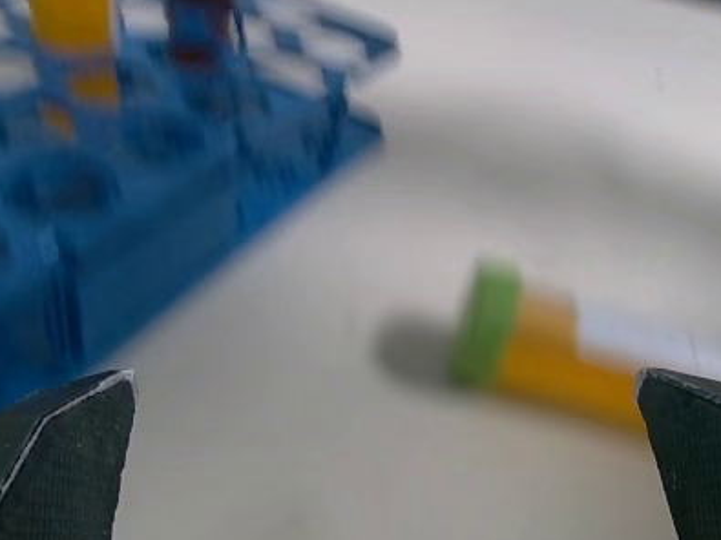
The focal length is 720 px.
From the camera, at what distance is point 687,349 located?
0.199 m

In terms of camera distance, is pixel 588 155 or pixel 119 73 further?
pixel 588 155

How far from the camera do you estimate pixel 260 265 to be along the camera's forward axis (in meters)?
0.239

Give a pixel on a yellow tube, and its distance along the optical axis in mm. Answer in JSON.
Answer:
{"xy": [595, 371], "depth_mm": 193}

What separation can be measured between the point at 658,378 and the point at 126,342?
0.142m

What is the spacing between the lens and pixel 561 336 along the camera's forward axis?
0.193 metres

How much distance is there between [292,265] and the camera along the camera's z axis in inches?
9.52

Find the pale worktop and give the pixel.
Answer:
(340, 533)

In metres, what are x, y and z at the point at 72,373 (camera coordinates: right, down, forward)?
(-0.073, 0.026, 0.177)

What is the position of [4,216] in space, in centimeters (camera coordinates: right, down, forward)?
(-8.2, -1.3, 16.4)

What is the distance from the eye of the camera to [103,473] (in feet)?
0.278

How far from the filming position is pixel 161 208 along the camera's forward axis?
0.187 metres

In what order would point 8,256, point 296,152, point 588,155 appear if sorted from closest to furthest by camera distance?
point 8,256 < point 296,152 < point 588,155

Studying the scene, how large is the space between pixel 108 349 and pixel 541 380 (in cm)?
11.6

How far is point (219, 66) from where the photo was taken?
257mm

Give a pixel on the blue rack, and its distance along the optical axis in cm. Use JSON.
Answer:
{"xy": [13, 278], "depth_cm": 15.0}

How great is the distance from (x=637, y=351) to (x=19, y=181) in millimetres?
165

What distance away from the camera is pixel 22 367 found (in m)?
0.167

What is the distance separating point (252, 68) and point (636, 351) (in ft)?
0.538

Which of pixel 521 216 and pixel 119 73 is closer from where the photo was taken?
pixel 119 73
